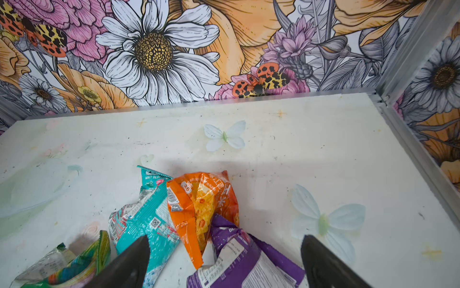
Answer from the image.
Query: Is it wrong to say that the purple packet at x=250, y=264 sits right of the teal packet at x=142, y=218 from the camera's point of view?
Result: no
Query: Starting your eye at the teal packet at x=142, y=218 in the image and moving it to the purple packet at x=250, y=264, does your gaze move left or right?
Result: right
